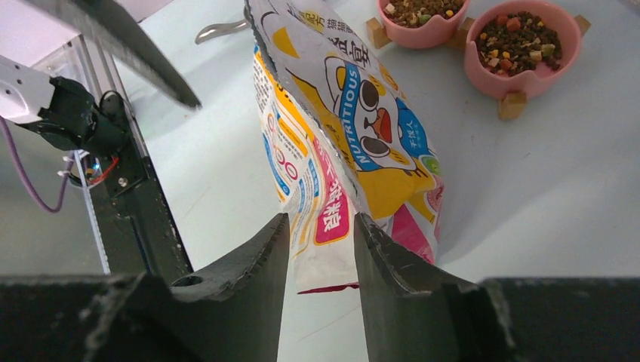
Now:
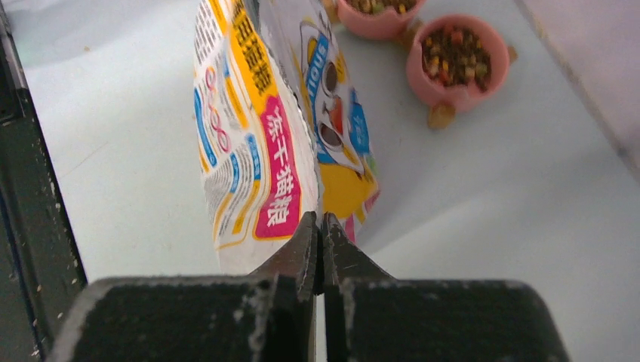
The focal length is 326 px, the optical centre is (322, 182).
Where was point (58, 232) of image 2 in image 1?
[181, 268]
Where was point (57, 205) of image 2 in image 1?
[178, 245]
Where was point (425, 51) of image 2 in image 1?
[480, 46]
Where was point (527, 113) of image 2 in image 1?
[617, 80]
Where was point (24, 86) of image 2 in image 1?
[146, 154]
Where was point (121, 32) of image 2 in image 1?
[209, 96]
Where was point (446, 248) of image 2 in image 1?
[546, 241]
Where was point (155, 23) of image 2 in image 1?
[232, 82]
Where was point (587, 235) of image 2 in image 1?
out of view
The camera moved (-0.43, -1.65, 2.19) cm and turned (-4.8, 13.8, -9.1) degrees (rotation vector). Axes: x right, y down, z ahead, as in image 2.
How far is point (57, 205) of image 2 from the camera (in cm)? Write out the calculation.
Match in image 1: (178, 245)
Lens distortion: small
Corrected for the turn = (178, 245) rotated by (4.8, -13.8, 9.1) degrees = (66, 191)
Disparity in y = 191 - 205 = -14 px
Pixels from centre = 191 - 182 = 9 px
Depth = (focal length × move down - pixels from centre × move ahead) / disparity = (326 × (-1.65) - 9 × 2.19) / (-14) = (-537.9 - 19.71) / (-14) = -557.61 / (-14) = 39.8 cm
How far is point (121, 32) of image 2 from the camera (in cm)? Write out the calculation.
Match in image 1: (209, 96)
Lens distortion: small
Corrected for the turn = (209, 96) rotated by (4.8, -13.8, 9.1) degrees = (127, 27)
Disparity in x = 127 - 121 = 6 px, too small to triangulate
Depth by eye ≈ 46.0 cm
